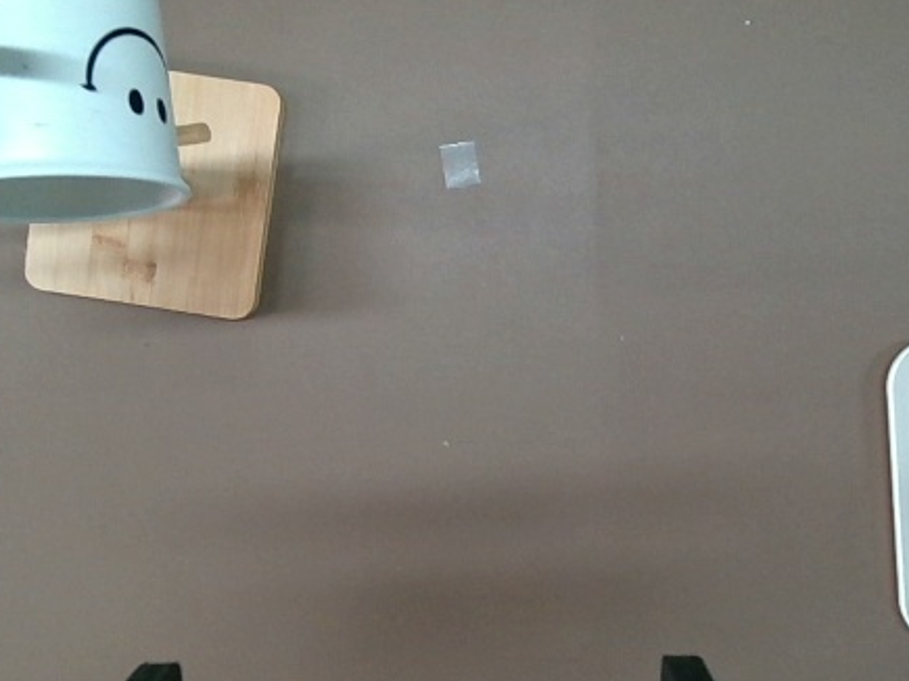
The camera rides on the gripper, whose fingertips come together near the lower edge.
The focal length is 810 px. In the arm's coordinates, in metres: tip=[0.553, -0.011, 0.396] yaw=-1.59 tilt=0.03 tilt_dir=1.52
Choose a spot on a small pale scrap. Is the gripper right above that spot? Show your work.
Small pale scrap: pixel (456, 155)
Where the gripper would land: (479, 412)
Offset right in the image ≈ -0.012 m
Offset up in the image ≈ 0.176 m
Image right, in the arm's axes = (cos(yaw), sin(yaw)) = (cos(-1.59), sin(-1.59)) = (-0.019, -1.000)
Image up, in the arm's axes = (-sin(yaw), cos(yaw)) = (1.000, -0.019)
Move = offset right · image right + offset up · image up = -0.012 · (-0.019, -1.000) + 0.176 · (1.000, -0.019) = (0.176, 0.009) m
Goal = tip + move = (0.553, -0.011) + (0.176, 0.009) = (0.729, -0.002) m
Distance to move = √(0.176² + 0.009²) = 0.176 m
Lined up (within 0.02 m)? 0.176 ≥ 0.02, so no
